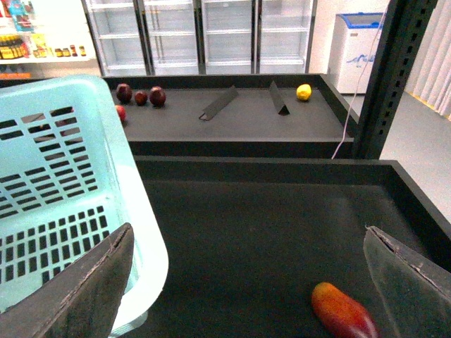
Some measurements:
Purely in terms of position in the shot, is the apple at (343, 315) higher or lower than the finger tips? The apple at (343, 315) is lower in the shot.
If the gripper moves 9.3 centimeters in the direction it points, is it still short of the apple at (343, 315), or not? yep
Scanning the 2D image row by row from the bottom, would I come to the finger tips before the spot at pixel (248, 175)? Yep.
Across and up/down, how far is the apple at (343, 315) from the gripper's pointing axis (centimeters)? It's 17.3 centimeters to the right and 33.6 centimeters down in the gripper's frame.
